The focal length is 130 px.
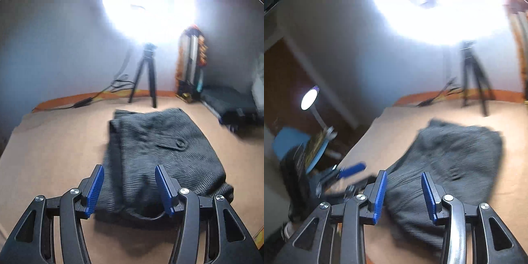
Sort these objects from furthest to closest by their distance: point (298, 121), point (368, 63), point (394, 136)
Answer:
point (298, 121)
point (368, 63)
point (394, 136)

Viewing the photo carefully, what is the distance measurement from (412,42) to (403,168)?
0.41m

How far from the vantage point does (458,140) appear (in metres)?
0.22

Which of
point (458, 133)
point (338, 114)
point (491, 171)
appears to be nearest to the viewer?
point (491, 171)

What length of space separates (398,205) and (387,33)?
21.27 inches

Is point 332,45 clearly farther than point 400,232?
Yes

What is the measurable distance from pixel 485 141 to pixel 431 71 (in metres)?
0.33

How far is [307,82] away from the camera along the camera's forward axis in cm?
109.6

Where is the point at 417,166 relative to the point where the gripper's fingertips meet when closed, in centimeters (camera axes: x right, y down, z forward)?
(3.5, 2.1, 10.8)

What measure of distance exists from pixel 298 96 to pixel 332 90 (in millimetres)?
408

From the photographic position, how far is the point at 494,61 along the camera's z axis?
0.23 m

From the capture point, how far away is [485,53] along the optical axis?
0.788 ft

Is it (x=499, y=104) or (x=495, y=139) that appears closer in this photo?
(x=495, y=139)

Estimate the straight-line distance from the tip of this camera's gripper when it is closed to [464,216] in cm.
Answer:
8.2

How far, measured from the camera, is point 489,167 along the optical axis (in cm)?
16.0

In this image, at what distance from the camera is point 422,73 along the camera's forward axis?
0.44m

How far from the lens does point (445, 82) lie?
15.66 inches

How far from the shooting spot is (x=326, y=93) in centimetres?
122.4

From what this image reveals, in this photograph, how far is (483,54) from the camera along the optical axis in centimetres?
24.4

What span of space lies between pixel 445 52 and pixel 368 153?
0.46 m

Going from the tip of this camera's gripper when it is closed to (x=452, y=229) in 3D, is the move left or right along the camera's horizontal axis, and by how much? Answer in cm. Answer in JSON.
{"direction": "right", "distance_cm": 2.1}

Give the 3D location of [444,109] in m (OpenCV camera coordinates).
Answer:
(0.152, -0.073, 0.379)

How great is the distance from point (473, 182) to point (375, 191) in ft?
0.56

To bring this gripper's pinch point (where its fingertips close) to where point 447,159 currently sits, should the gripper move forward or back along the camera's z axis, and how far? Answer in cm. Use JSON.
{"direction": "forward", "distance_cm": 9.7}

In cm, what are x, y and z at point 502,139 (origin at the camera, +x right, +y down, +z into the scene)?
(19.8, 1.0, 17.4)

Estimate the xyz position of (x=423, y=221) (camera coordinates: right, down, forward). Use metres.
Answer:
(0.041, 0.137, 0.153)
